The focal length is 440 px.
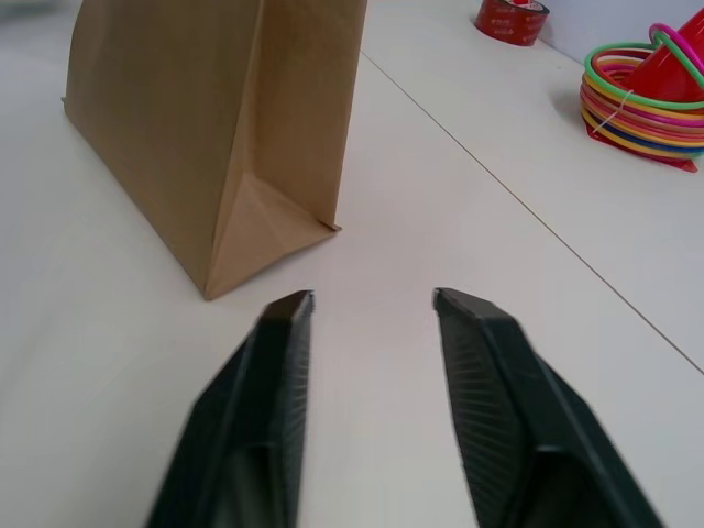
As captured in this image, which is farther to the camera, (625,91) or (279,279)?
(625,91)

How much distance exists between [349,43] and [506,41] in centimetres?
59.4

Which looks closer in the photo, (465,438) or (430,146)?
(465,438)

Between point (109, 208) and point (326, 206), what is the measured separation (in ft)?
0.419

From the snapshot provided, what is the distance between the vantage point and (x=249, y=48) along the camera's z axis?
0.167 metres

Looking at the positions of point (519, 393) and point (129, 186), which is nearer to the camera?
point (519, 393)

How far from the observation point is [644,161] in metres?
0.456

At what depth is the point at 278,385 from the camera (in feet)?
0.213

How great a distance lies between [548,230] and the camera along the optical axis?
0.342 meters

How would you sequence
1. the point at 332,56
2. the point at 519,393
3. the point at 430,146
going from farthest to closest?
the point at 430,146
the point at 332,56
the point at 519,393

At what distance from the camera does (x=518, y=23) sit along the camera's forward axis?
64.9 cm

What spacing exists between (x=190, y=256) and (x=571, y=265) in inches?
10.29

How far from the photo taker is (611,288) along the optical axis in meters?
0.308

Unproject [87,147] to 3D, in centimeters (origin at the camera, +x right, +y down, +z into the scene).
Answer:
(-17.4, -7.7, 28.9)

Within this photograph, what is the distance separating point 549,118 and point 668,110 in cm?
10.9

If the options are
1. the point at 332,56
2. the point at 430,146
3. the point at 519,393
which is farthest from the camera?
the point at 430,146

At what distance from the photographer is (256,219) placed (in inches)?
9.98

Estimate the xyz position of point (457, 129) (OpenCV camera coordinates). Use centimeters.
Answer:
(10.7, -13.0, 42.4)

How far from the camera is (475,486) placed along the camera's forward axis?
7.4cm

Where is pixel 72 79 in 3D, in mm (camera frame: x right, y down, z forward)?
(-174, -116, 273)

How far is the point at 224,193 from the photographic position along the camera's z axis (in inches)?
7.75

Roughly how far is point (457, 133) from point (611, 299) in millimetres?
205

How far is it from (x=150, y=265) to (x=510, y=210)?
0.268 metres
